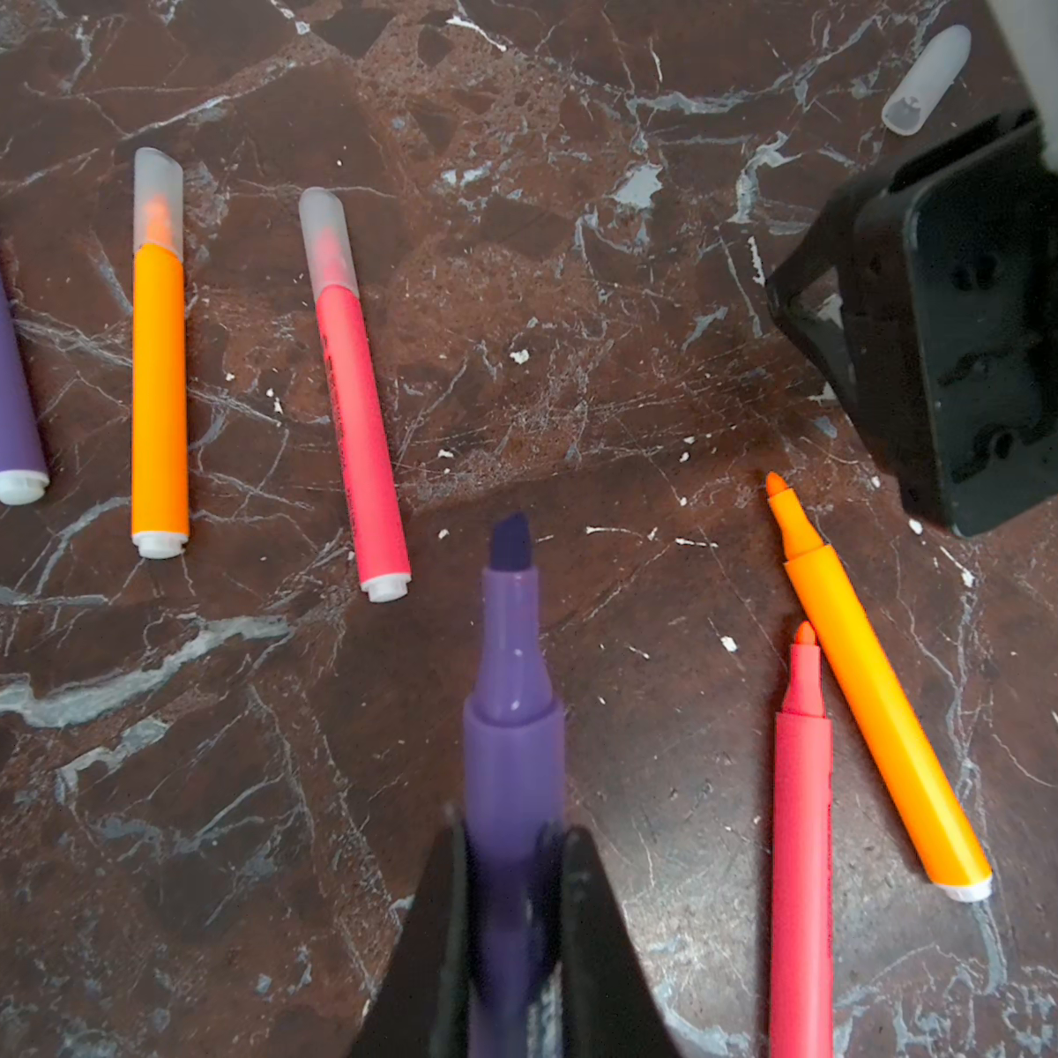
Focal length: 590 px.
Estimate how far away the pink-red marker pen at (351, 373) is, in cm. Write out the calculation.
Real span: about 13.7 cm
Edge pixels: (320, 188), (389, 600)
Span in the image = sqrt((389 - 320)^2 + (600 - 188)^2) = 418 px
Distance = focal length * real span / span in the image = 590 * 13.7 / 418 = 19.3 cm
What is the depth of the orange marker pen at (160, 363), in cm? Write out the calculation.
Real span: about 13.8 cm
Edge pixels: (160, 152), (160, 558)
Span in the image = 558 - 152 = 406 px
Distance = focal length * real span / span in the image = 590 * 13.8 / 406 = 20.1 cm
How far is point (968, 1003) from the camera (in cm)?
16.8
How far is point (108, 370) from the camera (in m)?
0.21
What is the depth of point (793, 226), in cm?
21.8
